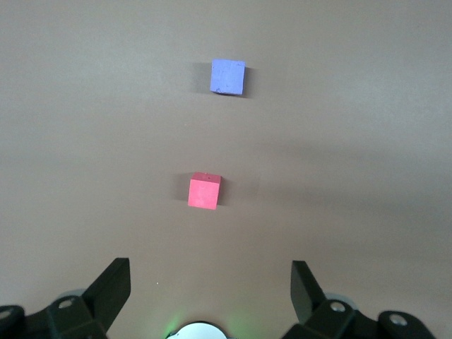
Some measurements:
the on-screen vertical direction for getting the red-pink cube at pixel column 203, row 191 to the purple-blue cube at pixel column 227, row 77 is up
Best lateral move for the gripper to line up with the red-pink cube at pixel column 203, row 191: left.
